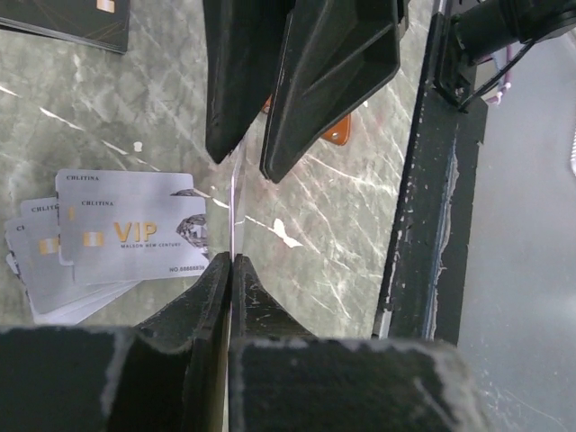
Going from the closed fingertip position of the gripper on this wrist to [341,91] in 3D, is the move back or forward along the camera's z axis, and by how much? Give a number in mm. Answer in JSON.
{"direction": "forward", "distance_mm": 30}

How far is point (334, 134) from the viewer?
0.363 m

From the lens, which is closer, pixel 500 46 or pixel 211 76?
pixel 211 76

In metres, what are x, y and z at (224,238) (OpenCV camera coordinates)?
(-0.048, 0.016, 0.287)

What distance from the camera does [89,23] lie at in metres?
0.240

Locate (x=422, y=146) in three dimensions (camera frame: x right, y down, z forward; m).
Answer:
(0.151, -0.079, 0.455)

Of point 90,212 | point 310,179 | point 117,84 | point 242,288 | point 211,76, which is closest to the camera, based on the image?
point 242,288

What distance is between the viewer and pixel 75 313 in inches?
8.50

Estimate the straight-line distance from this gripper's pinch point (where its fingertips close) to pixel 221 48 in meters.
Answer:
0.090

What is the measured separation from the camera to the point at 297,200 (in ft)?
1.098

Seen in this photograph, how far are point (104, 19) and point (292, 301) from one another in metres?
0.246

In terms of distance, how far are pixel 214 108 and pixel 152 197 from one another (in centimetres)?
10.2

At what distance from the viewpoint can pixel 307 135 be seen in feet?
0.553

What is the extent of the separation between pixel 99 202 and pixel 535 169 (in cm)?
63.6

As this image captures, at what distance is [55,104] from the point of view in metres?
0.227

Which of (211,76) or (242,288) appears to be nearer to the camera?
(242,288)

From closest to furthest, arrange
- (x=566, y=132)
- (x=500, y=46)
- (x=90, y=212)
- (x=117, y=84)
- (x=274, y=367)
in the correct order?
(x=274, y=367)
(x=90, y=212)
(x=117, y=84)
(x=500, y=46)
(x=566, y=132)

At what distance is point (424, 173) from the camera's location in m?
0.449

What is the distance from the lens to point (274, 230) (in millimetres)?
315

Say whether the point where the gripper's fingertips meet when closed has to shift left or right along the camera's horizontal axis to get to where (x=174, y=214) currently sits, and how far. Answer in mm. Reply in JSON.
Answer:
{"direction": "left", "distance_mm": 55}

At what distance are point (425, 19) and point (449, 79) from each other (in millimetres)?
85

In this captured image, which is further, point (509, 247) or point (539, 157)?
point (539, 157)

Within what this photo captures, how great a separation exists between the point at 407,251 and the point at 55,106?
340mm

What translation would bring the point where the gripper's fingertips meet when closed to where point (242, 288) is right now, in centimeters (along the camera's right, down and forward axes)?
(0.8, 0.1, -4.4)

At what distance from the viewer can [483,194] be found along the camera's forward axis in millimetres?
519

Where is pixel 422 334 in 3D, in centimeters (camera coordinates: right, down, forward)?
(13.4, 11.9, 40.4)

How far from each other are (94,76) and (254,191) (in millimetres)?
139
